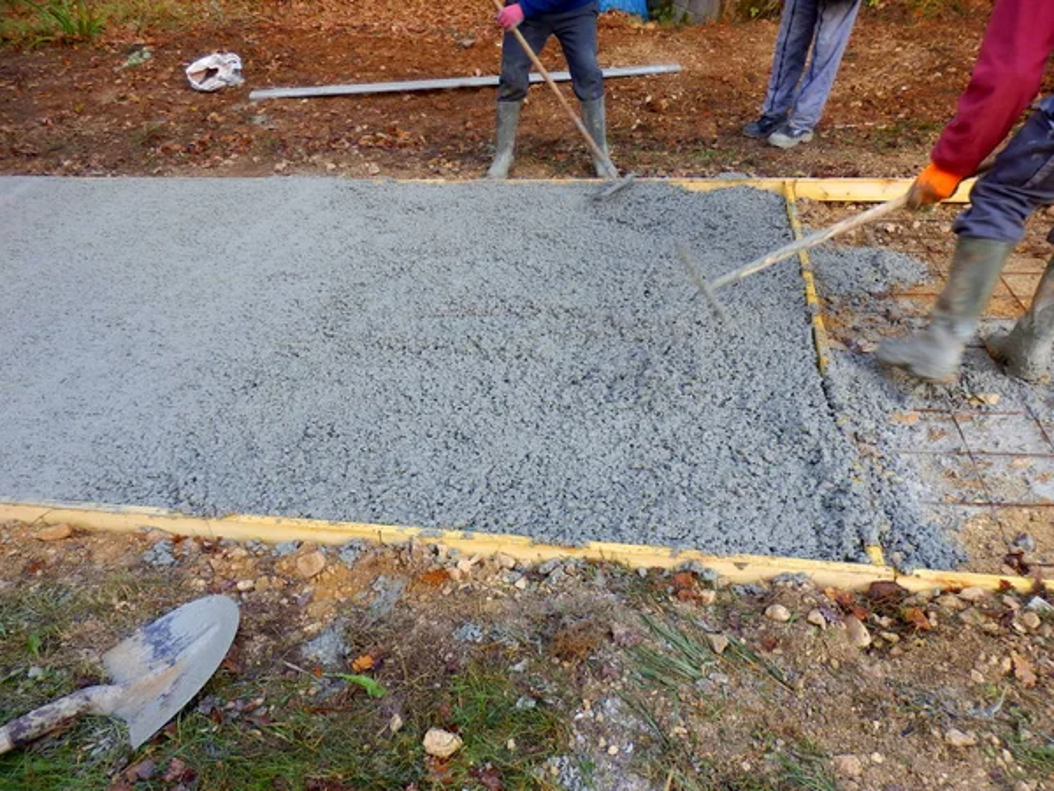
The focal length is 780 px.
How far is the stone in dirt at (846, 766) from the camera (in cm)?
149.2
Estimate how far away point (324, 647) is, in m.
1.779
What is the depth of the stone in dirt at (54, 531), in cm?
206.9
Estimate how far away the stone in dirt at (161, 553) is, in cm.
201.0
